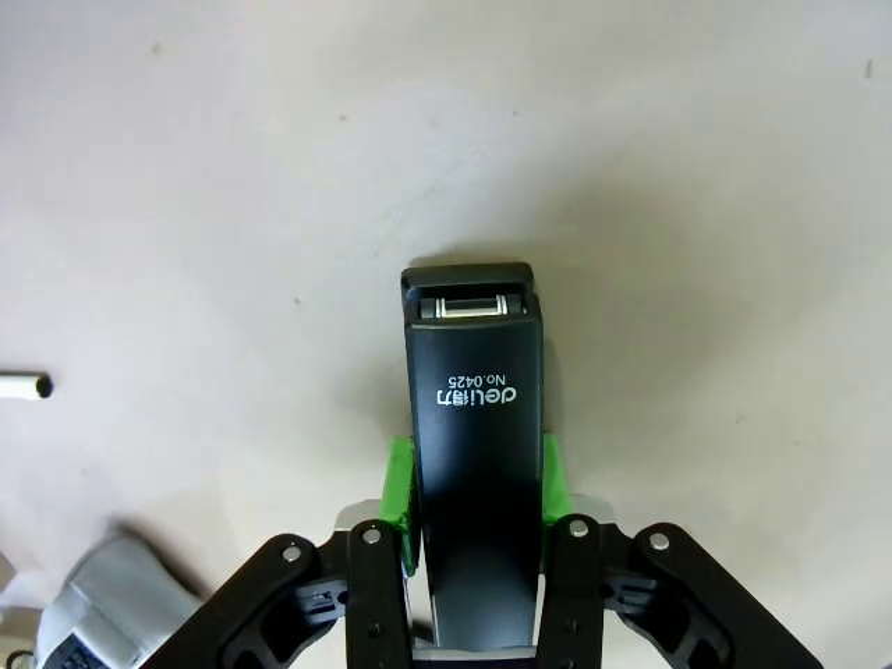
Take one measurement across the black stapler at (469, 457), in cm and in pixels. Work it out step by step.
True size ~ 2.8 cm
Edges: (415, 461), (544, 452)
Apparent size = sqrt((544 - 415)**2 + (461 - 452)**2) = 129 px
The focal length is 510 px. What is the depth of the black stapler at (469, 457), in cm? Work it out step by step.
Distance = focal length * true size / apparent size = 510 * 2.8 / 129 = 11.1 cm
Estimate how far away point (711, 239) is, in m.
0.116
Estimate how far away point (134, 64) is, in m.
0.112
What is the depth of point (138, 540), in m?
0.214
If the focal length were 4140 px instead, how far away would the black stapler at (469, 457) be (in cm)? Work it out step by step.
Distance = focal length * true size / apparent size = 4140 * 2.8 / 129 = 89.9 cm
